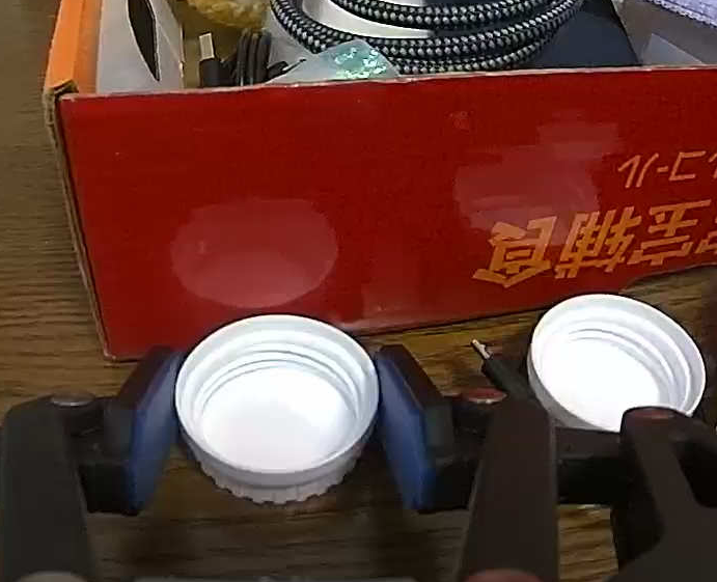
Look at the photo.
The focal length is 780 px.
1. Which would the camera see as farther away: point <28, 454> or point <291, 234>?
point <291, 234>
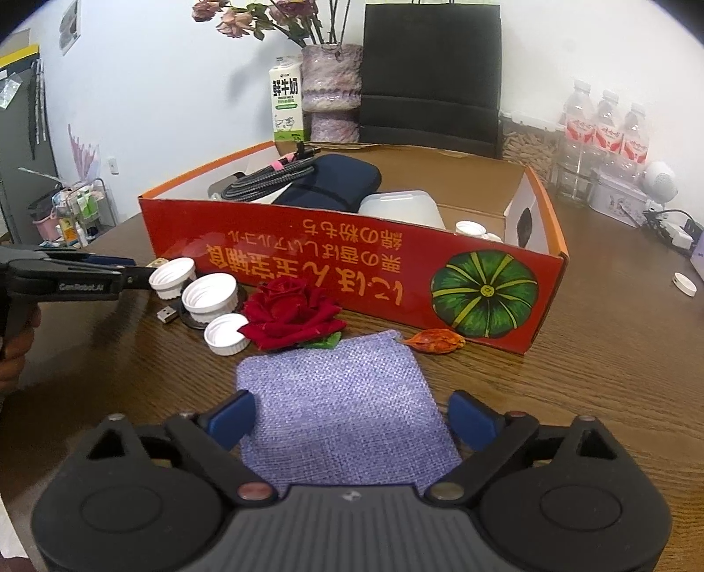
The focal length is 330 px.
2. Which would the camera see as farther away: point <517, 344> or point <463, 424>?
point <517, 344>
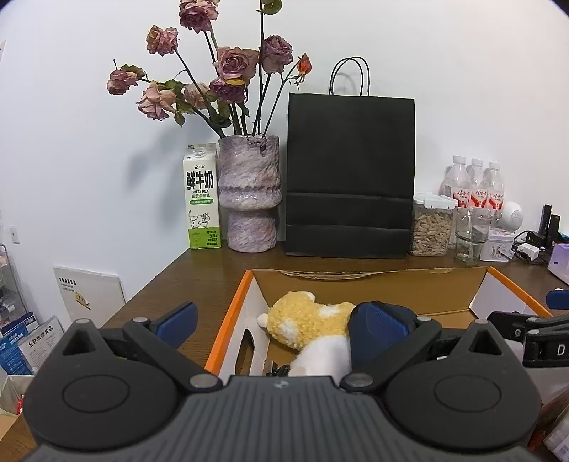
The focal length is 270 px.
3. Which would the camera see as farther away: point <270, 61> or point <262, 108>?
point <262, 108>
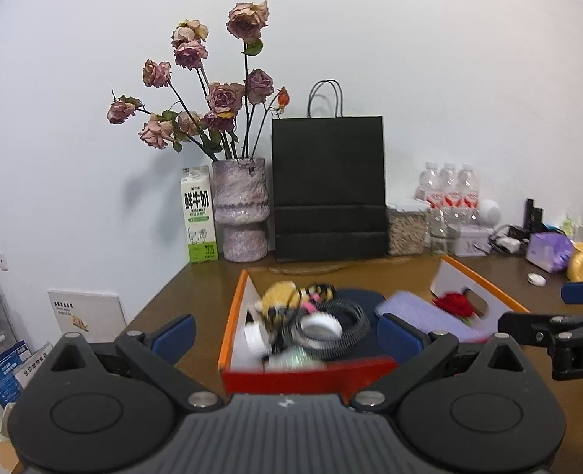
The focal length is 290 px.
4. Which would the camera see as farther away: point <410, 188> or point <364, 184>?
point <410, 188>
